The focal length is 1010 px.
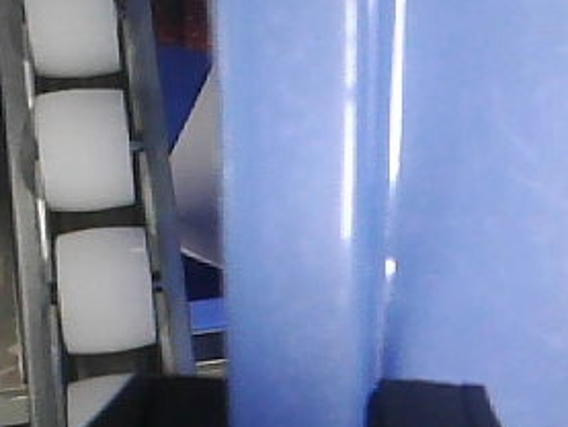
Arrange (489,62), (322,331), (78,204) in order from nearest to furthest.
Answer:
(322,331)
(489,62)
(78,204)

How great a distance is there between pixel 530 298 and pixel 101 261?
0.123 m

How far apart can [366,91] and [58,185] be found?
0.538 ft

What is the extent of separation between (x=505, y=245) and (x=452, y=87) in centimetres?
2.4

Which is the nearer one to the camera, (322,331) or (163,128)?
(322,331)

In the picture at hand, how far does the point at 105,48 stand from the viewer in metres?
0.252

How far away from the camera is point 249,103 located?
9.0cm

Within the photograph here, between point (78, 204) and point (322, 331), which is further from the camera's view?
point (78, 204)

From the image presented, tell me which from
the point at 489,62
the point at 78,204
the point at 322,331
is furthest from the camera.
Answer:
the point at 78,204

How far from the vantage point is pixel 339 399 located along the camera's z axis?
9.5 centimetres

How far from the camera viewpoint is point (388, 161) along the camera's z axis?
14.2cm

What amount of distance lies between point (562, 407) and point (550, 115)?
0.044 metres

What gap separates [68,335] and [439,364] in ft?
0.411

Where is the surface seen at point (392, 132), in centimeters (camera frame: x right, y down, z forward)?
(1.5, -1.1, 14.1)

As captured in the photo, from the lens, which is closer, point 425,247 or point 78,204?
point 425,247

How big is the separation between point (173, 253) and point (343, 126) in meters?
0.172

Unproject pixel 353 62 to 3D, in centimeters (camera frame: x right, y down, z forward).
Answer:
(0.6, -1.3, 9.0)

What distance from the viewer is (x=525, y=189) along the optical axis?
14.2 centimetres

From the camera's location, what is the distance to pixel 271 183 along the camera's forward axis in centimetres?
9.1

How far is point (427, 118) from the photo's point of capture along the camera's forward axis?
0.139m

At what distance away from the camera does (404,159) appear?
14.1 centimetres

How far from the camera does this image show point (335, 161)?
91 millimetres

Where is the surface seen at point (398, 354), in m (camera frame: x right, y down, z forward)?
(0.017, 0.020, 0.145)
